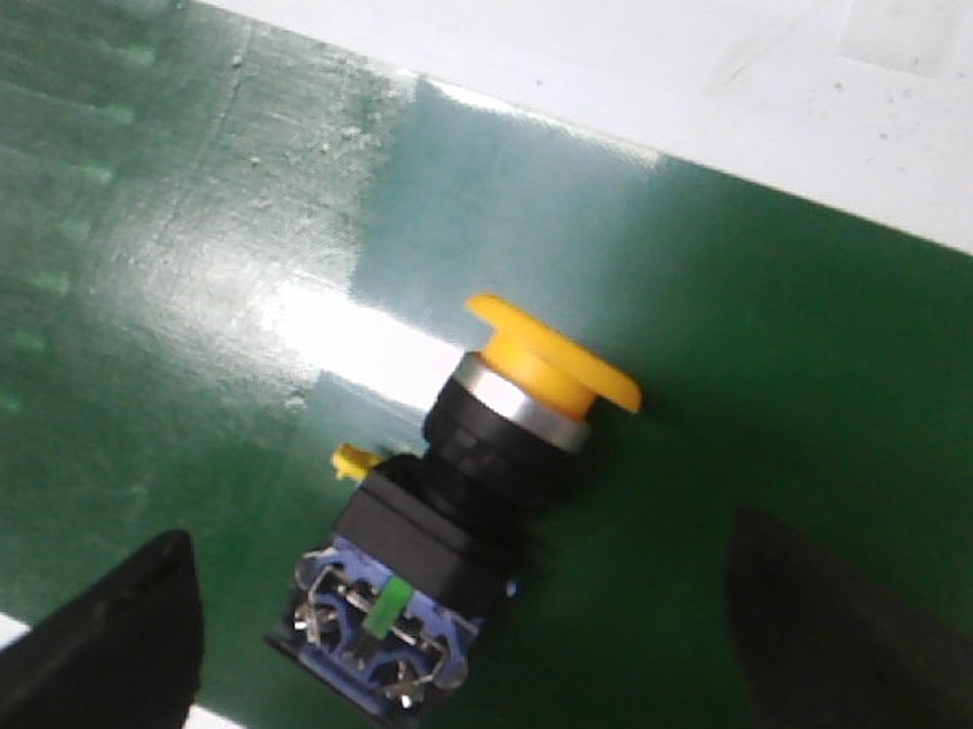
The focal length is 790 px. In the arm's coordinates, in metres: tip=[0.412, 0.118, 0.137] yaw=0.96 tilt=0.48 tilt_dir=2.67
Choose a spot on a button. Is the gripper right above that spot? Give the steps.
Button: pixel (460, 503)
Spot straight below the gripper: (484, 560)
Error right in the image ≈ -0.005 m
Error up in the image ≈ 0.010 m
Image right, in the arm's axes = (cos(yaw), sin(yaw)) = (cos(0.96), sin(0.96)) = (0.574, 0.819)
Image up, in the arm's axes = (-sin(yaw), cos(yaw)) = (-0.819, 0.574)
Move = error right × image right + error up × image up = -0.005 × (0.574, 0.819) + 0.010 × (-0.819, 0.574) = (-0.011, 0.002) m
New position = tip + move = (0.412, 0.118) + (-0.011, 0.002) = (0.401, 0.120) m
Length of the move = √((-0.011)² + 0.002²) = 0.011 m
Lined up (within 0.02 m)? 0.011 < 0.02, so yes
